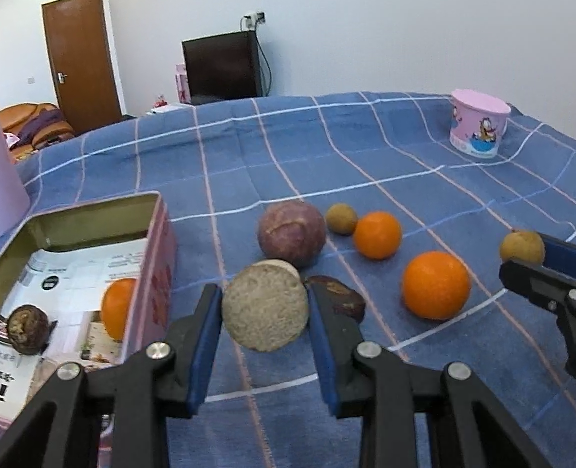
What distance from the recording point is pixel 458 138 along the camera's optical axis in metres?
0.40

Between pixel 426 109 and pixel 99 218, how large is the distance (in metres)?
0.49

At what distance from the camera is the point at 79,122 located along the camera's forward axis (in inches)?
126.27

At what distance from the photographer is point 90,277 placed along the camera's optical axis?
8.43 inches

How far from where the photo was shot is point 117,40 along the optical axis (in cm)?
295.5

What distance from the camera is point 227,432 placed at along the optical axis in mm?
126

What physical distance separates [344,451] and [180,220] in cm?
23.9

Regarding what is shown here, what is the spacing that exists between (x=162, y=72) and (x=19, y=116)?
1877mm

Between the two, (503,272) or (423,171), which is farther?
(423,171)

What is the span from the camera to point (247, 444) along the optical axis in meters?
0.12

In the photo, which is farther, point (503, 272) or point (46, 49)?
point (46, 49)

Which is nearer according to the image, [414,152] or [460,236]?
[460,236]

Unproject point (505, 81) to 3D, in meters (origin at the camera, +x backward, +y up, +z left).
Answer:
(-0.776, 0.512, -0.782)

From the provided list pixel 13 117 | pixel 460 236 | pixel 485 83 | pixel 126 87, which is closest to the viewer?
pixel 460 236

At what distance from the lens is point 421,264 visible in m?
0.17

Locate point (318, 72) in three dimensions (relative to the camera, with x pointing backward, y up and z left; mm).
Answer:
(-1359, 794, -162)

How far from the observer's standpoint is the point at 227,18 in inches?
61.70

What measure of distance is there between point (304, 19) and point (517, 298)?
152.7cm

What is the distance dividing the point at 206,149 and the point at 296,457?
14.19 inches

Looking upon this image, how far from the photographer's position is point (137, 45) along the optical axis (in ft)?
8.53

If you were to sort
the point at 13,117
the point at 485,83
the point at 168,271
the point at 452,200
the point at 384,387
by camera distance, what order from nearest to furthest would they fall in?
1. the point at 384,387
2. the point at 168,271
3. the point at 452,200
4. the point at 485,83
5. the point at 13,117

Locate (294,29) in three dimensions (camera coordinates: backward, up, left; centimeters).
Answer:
(-130.5, 103.5, -5.4)

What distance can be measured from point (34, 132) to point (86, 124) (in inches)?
44.44
